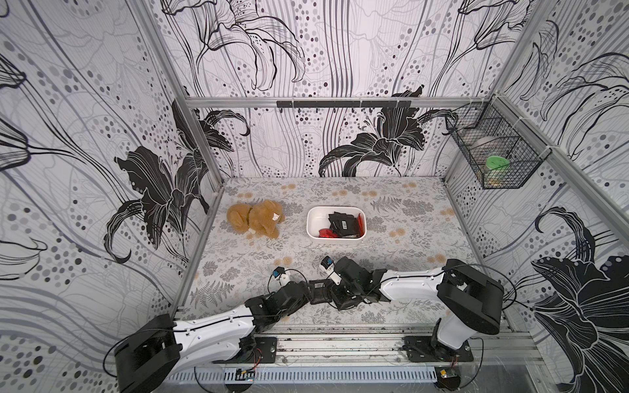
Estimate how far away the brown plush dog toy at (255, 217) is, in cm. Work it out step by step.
Edges: (252, 232), (258, 202)
Real size: about 13.3 cm
Apparent size = sqrt((258 - 252)^2 + (232 - 202)^2) = 31 px
Focal length: about 240 px
Distance from the camera = focal length * real size / apparent size = 240 * 13.3 / 31 = 103.0 cm
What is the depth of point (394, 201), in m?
1.150
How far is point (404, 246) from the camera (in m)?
0.992
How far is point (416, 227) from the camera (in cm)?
105.3
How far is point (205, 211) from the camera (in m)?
1.154
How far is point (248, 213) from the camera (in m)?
0.990
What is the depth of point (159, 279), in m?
0.834
